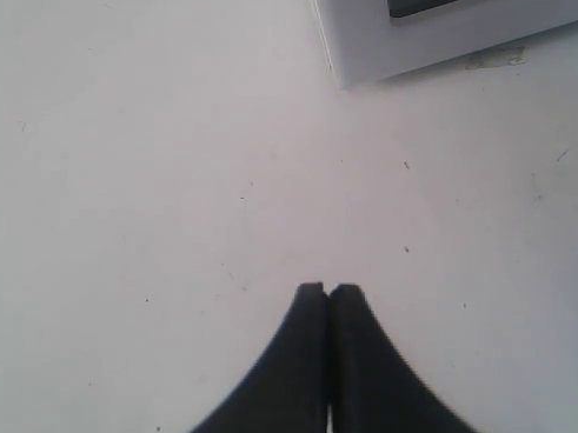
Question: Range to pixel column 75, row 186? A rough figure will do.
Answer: ~55 cm

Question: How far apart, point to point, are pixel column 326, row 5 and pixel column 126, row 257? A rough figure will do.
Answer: ~27 cm

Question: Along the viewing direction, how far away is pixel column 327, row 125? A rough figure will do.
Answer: ~52 cm

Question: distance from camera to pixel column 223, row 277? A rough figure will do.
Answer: ~48 cm

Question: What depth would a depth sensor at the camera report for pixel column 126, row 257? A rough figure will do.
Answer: ~51 cm

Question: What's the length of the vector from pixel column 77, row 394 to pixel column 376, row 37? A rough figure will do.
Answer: ~36 cm

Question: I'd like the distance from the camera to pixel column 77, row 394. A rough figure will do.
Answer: ~46 cm

